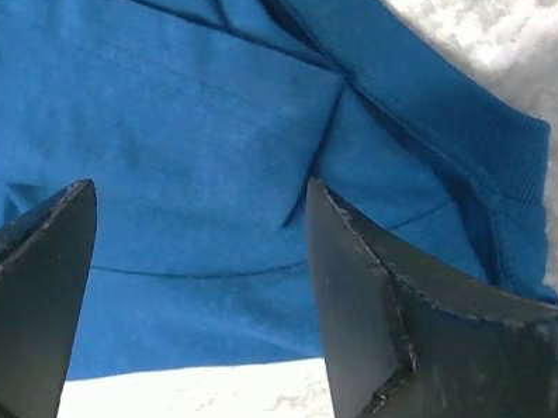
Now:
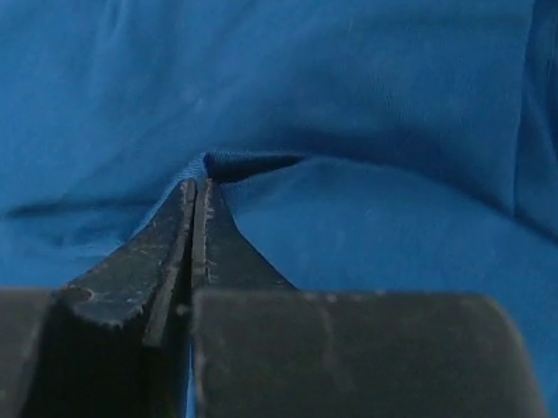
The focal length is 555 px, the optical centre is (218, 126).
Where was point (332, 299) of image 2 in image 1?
on the gripper
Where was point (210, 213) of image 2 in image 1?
on the gripper
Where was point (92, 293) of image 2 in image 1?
on the gripper
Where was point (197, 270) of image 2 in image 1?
on the gripper
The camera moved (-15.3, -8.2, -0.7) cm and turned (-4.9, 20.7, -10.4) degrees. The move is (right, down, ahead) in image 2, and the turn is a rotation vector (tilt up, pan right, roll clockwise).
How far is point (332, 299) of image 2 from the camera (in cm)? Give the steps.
Match in image 1: it moves with the camera, so can't triangulate
Depth ≈ 3.4 cm
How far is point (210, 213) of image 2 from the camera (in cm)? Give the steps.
Match in image 1: it moves with the camera, so can't triangulate
Depth ≈ 11.8 cm
